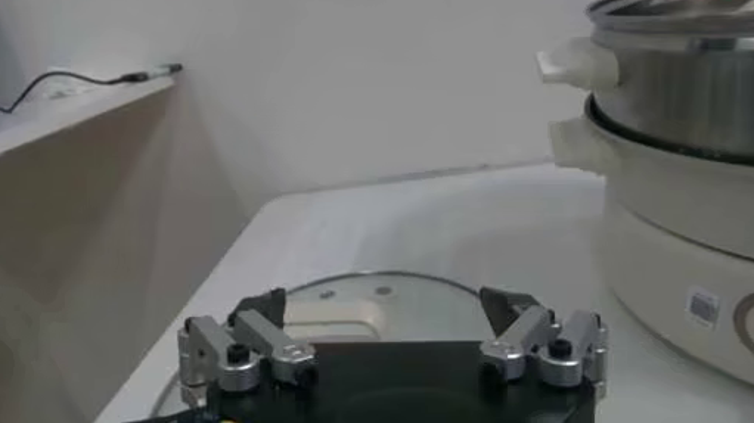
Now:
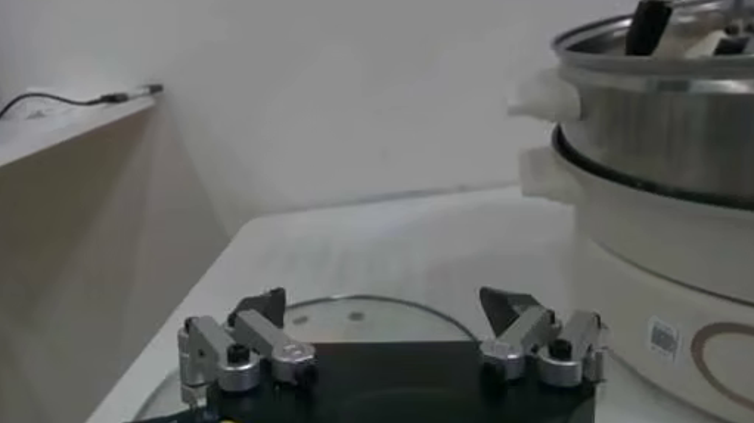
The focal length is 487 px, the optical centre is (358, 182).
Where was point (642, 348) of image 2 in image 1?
[680, 319]
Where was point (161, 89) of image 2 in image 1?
[180, 68]
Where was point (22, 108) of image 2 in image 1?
[45, 87]
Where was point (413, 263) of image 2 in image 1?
[437, 240]
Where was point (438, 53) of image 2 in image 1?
[461, 29]
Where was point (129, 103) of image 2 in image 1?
[149, 83]
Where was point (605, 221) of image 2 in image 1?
[642, 190]
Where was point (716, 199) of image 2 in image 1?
out of view
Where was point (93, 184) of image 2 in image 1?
[114, 165]
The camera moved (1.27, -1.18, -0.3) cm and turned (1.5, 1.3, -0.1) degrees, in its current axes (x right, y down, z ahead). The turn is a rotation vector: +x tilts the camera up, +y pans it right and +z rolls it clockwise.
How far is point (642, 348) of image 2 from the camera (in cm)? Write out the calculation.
Match in image 1: (680, 319)
Lens distortion: small
Corrected for the turn = (680, 319) rotated by (-1.5, -1.3, 0.1) degrees = (666, 331)
Shift in x = 666 - 642 = 24 px
Pixels from centre = 666 - 358 = 308 px
Depth = (focal length × move right - pixels from centre × move ahead) / shift = (487 × 1.27 - 308 × (-0.3)) / 24 = (618.49 - (-92.4)) / 24 = 710.89 / 24 = 29.6 cm
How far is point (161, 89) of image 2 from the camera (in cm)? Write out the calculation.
Match in image 1: (180, 68)
Lens distortion: small
Corrected for the turn = (180, 68) rotated by (-1.5, -1.3, 0.1) degrees = (169, 80)
Shift in y = 80 - 89 = -9 px, too small to triangulate
Depth ≈ 69.9 cm
